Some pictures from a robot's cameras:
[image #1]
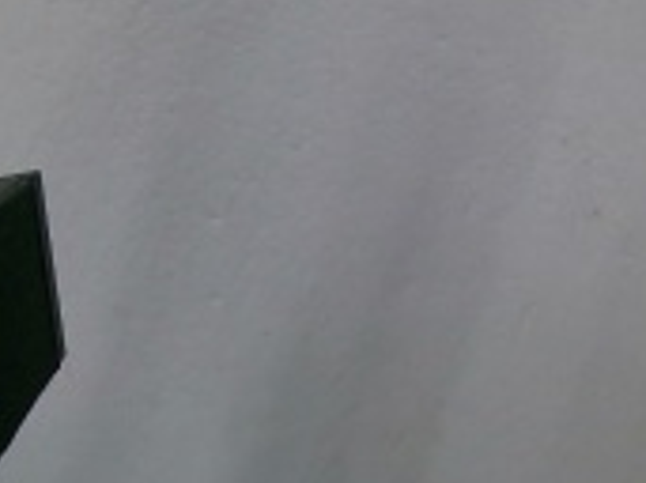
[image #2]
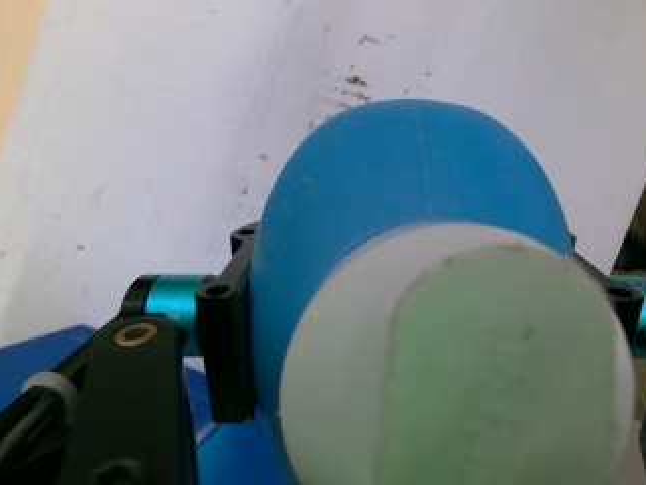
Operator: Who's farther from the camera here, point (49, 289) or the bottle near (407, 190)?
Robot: point (49, 289)
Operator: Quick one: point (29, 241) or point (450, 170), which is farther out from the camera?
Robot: point (29, 241)
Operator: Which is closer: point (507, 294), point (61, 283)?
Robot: point (507, 294)
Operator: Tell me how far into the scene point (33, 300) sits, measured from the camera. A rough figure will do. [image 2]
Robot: about 0.39 m
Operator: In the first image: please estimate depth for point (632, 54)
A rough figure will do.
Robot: about 0.20 m
